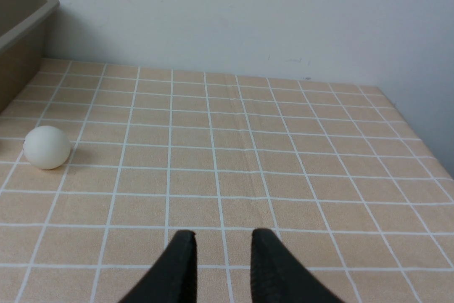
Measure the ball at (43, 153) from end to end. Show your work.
Real size ≈ 4.0 cm
Endpoints: (39, 168), (53, 127)
Size in the image = √((53 − 39)² + (168 − 127)²) = 43 px
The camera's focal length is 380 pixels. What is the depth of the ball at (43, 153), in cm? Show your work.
Distance = focal length × real size ÷ size in the image = 380 × 4.0 ÷ 43 = 35.3 cm
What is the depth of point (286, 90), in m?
0.558
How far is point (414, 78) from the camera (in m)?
0.596
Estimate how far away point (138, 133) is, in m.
0.426
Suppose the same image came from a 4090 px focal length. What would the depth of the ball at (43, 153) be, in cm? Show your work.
Distance = focal length × real size ÷ size in the image = 4090 × 4.0 ÷ 43 = 380.5 cm
